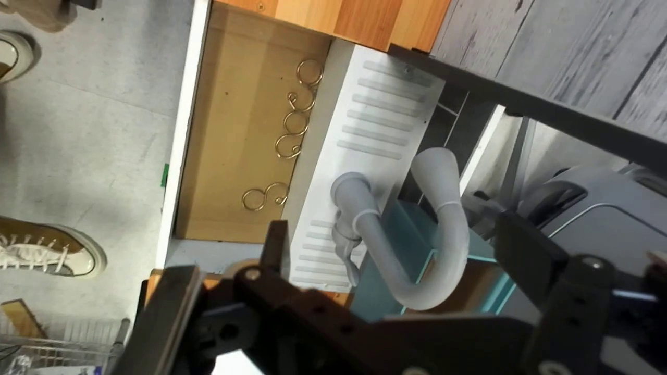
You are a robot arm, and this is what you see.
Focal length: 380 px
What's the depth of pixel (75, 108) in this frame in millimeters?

942 mm

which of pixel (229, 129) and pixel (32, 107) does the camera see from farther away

pixel (32, 107)

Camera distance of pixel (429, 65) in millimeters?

340 mm

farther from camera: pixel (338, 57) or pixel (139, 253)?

pixel (139, 253)

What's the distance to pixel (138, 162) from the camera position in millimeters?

1040 mm

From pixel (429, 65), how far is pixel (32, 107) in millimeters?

1005 mm

